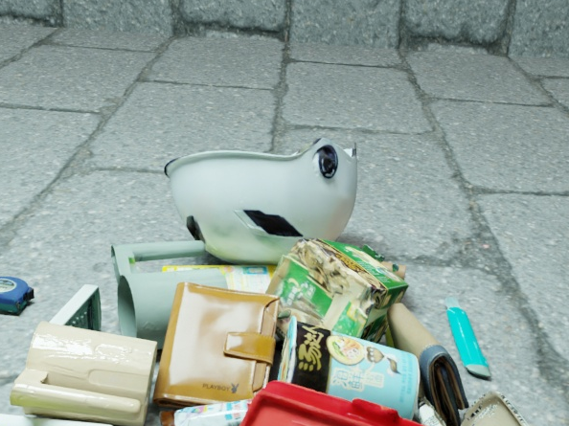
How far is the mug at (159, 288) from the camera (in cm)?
93.6
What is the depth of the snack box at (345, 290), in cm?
91.3
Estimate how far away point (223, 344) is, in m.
0.839
